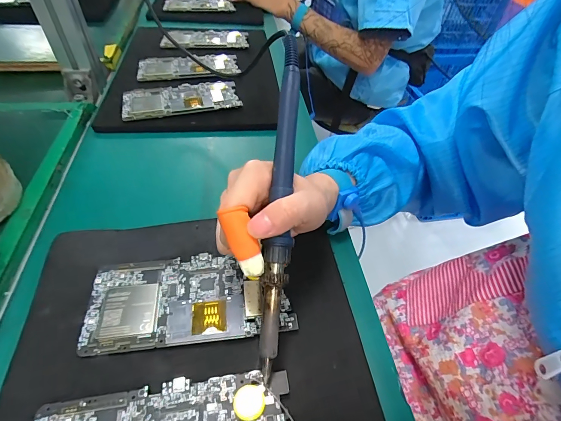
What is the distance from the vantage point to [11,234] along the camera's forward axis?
0.280 meters

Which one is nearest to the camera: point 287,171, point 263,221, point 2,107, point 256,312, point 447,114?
point 263,221

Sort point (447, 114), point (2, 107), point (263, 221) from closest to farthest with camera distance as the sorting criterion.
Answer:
point (263, 221) < point (447, 114) < point (2, 107)

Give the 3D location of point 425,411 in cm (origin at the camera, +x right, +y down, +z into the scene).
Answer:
(14.1, 19.5, 31.2)

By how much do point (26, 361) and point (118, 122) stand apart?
29.4 cm

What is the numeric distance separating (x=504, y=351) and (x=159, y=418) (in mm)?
265

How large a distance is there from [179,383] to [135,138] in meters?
0.309

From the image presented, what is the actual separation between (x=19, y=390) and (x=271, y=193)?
211 millimetres

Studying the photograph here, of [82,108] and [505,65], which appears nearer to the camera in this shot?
[505,65]

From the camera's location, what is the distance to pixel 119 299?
246 mm

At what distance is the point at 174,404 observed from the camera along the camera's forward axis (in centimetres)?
20.4

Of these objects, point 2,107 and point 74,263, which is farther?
point 2,107

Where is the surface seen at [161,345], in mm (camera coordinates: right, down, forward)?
(-85, 97, 230)

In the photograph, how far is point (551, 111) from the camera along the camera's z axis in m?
0.231

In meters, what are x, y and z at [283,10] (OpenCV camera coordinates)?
(0.008, -0.471, 0.752)

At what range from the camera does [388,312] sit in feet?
1.255

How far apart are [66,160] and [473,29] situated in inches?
69.95

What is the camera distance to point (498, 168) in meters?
0.330

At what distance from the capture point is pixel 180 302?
0.814 ft

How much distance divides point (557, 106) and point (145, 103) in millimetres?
437

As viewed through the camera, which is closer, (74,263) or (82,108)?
(74,263)

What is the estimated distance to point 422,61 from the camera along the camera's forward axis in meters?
0.862

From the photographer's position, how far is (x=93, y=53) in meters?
0.467
